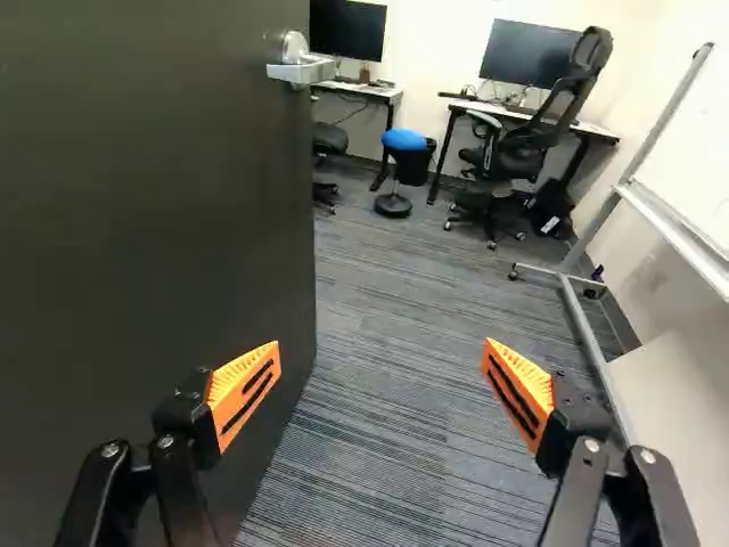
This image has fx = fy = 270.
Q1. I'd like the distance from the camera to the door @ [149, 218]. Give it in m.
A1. around 0.26 m

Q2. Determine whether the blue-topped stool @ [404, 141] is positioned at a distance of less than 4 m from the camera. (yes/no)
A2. yes

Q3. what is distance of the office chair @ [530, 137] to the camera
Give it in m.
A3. around 1.60 m

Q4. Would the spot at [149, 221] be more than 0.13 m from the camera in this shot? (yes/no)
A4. yes

